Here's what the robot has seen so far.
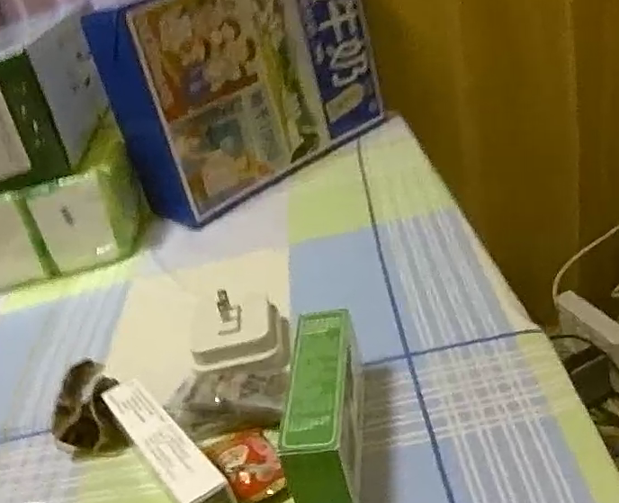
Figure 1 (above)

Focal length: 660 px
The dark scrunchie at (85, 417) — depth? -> Approximately 40.5 cm
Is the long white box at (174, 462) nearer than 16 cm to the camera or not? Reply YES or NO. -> NO
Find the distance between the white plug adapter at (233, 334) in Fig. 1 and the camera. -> Approximately 44.9 cm
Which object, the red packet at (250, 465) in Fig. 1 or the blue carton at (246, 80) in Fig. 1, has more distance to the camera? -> The blue carton
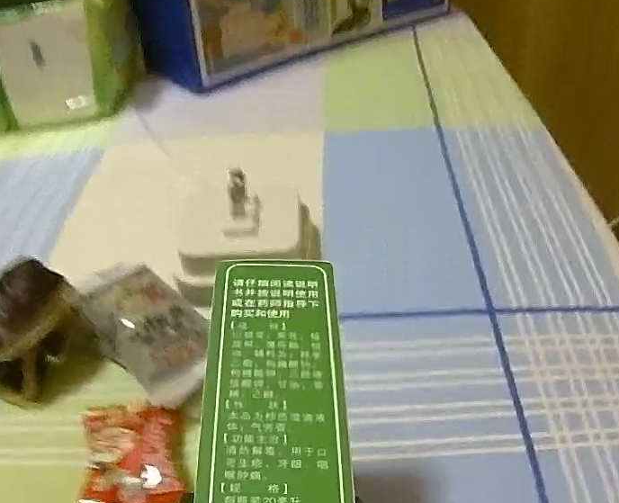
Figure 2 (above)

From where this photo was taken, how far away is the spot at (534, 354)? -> Approximately 28.3 cm
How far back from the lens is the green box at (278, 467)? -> Approximately 11.3 cm
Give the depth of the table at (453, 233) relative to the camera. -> Approximately 35.1 cm
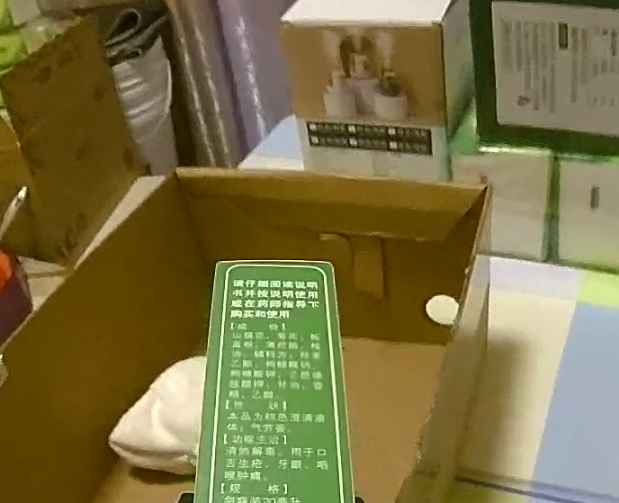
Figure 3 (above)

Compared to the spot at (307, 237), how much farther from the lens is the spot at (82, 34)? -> Approximately 85.1 cm
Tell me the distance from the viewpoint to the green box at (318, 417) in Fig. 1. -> Approximately 33.0 cm
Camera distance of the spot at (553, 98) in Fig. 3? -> Approximately 45.1 cm
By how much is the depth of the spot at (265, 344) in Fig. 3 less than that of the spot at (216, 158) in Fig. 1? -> 51.2 cm
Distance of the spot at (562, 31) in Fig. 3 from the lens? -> Approximately 42.1 cm
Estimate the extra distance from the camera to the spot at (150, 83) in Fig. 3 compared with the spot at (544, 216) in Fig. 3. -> Approximately 103.2 cm
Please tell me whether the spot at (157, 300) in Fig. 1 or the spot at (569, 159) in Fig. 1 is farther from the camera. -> The spot at (569, 159) in Fig. 1
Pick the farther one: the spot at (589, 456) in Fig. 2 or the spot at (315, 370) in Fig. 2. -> The spot at (589, 456) in Fig. 2
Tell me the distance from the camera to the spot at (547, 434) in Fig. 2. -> Approximately 24.9 cm
